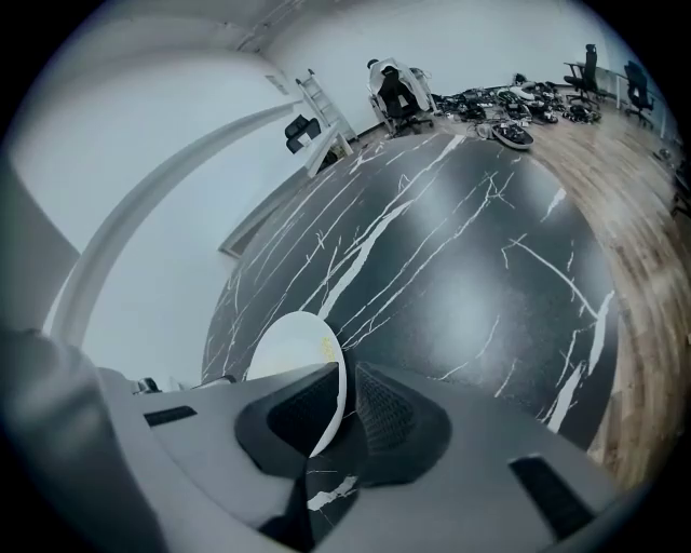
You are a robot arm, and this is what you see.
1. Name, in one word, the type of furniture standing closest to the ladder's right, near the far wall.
Chair
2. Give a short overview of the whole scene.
A wide fisheye view shows a gripper over a dark tabletop with white veining, with a pale rounded object between its jaws. Beyond the table is a white-walled room with a wooden floor, office chairs, a ladder and a cluttered pile of mostly dark items.
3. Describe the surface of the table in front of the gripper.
It is a dark, marble-patterned tabletop with white veins.
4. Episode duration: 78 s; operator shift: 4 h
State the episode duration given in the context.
78 seconds
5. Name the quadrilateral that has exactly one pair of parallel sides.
A trapezoid (or trapezium)
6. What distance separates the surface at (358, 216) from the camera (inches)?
9.0 inches
